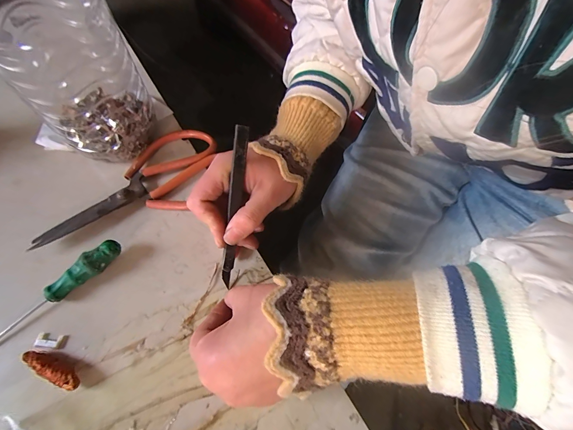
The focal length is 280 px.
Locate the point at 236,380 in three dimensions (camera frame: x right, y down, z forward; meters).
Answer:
(-0.030, 0.099, 0.167)

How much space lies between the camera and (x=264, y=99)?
1072 millimetres

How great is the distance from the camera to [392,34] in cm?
19.6

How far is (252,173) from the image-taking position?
0.249m

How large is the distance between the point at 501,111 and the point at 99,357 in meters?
0.332

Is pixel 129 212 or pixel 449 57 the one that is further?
pixel 129 212

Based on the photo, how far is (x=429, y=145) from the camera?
223 millimetres

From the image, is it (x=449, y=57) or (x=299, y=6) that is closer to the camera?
(x=449, y=57)

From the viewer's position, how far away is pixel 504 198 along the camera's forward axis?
337 millimetres

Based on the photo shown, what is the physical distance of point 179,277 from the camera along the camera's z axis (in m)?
0.265

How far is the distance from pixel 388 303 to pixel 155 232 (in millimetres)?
234

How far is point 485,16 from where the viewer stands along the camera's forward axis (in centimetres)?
13.7

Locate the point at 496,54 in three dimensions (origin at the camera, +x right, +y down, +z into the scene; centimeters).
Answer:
(10.7, -8.1, 14.2)

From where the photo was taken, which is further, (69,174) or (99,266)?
(69,174)

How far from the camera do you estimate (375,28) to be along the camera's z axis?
0.211 m

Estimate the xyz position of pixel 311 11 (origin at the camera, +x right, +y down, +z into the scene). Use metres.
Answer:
(0.029, -0.236, 0.323)

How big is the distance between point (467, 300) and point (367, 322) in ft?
0.162

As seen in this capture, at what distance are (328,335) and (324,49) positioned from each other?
283 millimetres

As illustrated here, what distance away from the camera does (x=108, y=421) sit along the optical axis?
8.40 inches

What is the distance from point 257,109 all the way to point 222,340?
3.364ft

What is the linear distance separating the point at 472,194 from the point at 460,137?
23.2 centimetres

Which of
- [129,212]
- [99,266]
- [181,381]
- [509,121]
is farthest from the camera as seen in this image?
[129,212]

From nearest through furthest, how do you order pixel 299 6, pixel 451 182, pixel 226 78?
pixel 299 6 → pixel 451 182 → pixel 226 78
